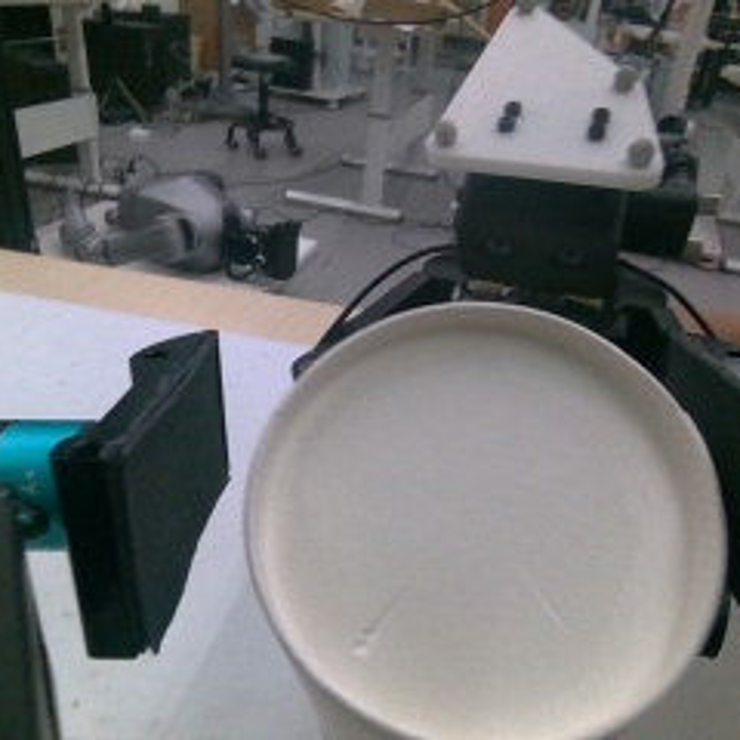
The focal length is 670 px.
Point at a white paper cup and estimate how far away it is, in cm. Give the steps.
Position in the image: (485, 519)
Edge pixels: (248, 522), (723, 522)
Size in the image = 723 - 248 = 475 px
Actual size ≈ 6.1 cm
Distance from the camera = focal length · actual size / size in the image = 670 · 6.1 / 475 = 8.6 cm
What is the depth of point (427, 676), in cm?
8.1
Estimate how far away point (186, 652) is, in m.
0.286
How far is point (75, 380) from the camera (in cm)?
45.0
